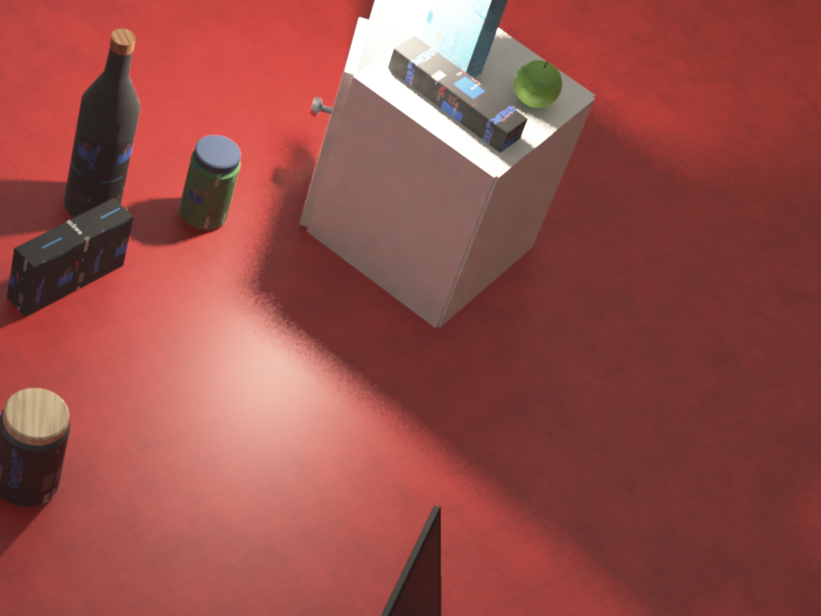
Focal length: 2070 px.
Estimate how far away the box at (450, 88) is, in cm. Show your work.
Real size ≈ 19.6 cm
Endpoints: (396, 47), (518, 139)
Apparent size = √((518 - 396)² + (139 - 47)²) = 153 px
Depth = focal length × real size / apparent size = 2070 × 19.6 / 153 = 265.2 cm
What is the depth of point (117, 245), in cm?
266.3
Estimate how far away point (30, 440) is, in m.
2.335
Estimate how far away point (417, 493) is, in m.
2.585
